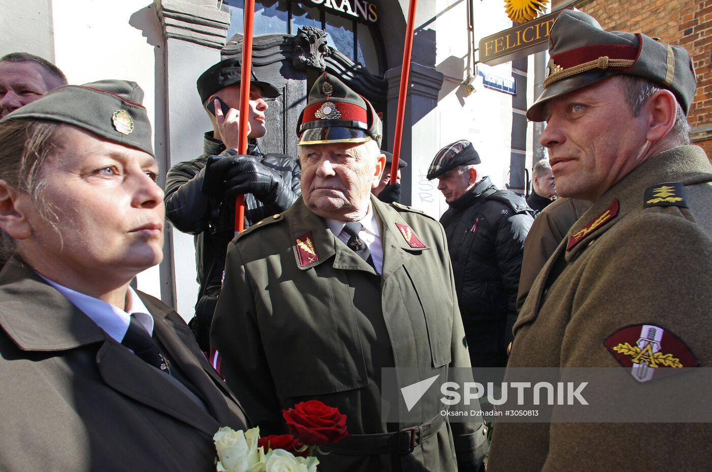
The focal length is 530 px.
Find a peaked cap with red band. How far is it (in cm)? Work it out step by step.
Location: (610, 60)
Edges: (551, 57), (693, 68)
Apparent size = √((693 - 551)² + (68 - 57)²) = 142 px
Real size ≈ 25.4 cm
Depth = focal length · real size / apparent size = 530 · 25.4 / 142 = 94.8 cm
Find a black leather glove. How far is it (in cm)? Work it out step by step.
Location: (241, 178)
Edges: (205, 170), (283, 185)
Apparent size = √((283 - 205)² + (185 - 170)²) = 79 px
Real size ≈ 20.4 cm
Depth = focal length · real size / apparent size = 530 · 20.4 / 79 = 136.9 cm
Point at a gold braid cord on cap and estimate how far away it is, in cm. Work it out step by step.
Location: (583, 67)
Edges: (546, 75), (633, 60)
Apparent size = √((633 - 546)² + (75 - 60)²) = 88 px
Real size ≈ 15.8 cm
Depth = focal length · real size / apparent size = 530 · 15.8 / 88 = 95.2 cm
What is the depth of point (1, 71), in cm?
127.5
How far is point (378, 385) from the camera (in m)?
1.166
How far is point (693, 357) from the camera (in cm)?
66.3
